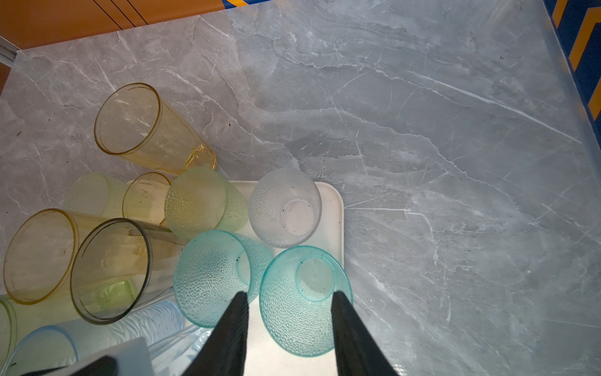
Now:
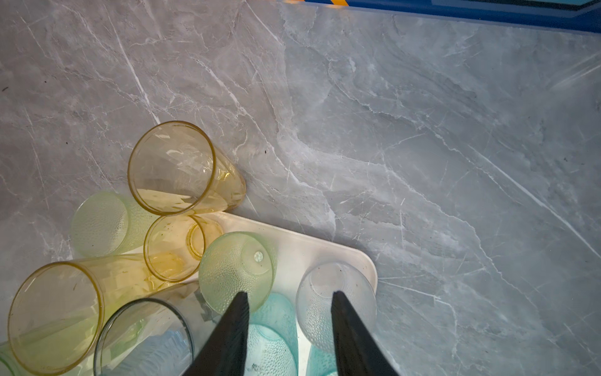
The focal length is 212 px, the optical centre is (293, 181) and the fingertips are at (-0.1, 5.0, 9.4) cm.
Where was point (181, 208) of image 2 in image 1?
[127, 149]
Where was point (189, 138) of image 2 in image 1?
[142, 97]
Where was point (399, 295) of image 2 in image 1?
[370, 216]
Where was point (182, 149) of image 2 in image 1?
[136, 108]
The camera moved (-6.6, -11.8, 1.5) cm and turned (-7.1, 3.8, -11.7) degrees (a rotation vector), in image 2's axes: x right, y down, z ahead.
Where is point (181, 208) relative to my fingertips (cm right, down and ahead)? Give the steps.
Match in image 1: (127, 149)
Lens distortion: small
Without the rotation = (127, 149) rotated by (7.1, -3.8, 11.7) degrees = (110, 81)
Disparity in y = 81 − 208 = -127 px
Pixels from centre = 81 − 181 = -100 px
Depth = (focal length × move down − pixels from centre × move ahead) / disparity = (212 × (-11.8) − (-100) × 1.5) / (-127) = (-2501.6 − (-150)) / (-127) = -2351.6 / (-127) = 18.5 cm
Right of the camera ≈ -9.8 cm
Down from the camera ≈ 2.2 cm
Offset = (right, down, depth) − fingertips = (-9.8, 2.2, 18.5) − (-0.1, 5.0, 9.4) = (-9.7, -2.8, 9.1) cm
Would closing now pinch that exact spot? no
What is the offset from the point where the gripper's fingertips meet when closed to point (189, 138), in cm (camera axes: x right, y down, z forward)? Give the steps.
Match in image 1: (142, 97)
Lens distortion: small
Without the rotation = (142, 97) rotated by (7.1, -3.8, 11.7) degrees = (134, 25)
Disparity in y = 25 − 138 = -113 px
Pixels from centre = 25 − 181 = -156 px
Depth = (focal length × move down − pixels from centre × move ahead) / disparity = (212 × (-11.8) − (-156) × 1.5) / (-113) = (-2501.6 − (-234)) / (-113) = -2267.6 / (-113) = 20.1 cm
Right of the camera ≈ -9.9 cm
Down from the camera ≈ -3.9 cm
Offset = (right, down, depth) − fingertips = (-9.9, -3.9, 20.1) − (-0.1, 5.0, 9.4) = (-9.8, -8.9, 10.7) cm
Would closing now pinch that exact spot? no
